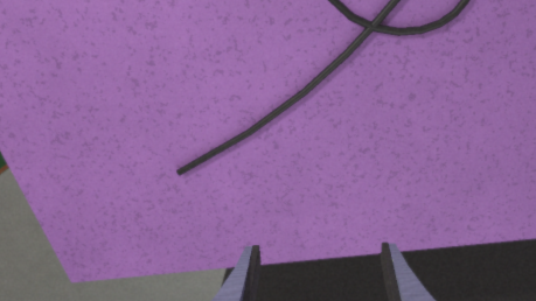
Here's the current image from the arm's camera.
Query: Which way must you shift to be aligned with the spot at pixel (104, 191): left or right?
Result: left
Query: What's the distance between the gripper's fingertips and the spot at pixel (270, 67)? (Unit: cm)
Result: 19.3 cm
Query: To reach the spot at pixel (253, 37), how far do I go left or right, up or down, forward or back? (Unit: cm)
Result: 4.3 cm to the left, 2.5 cm up and 19.0 cm forward
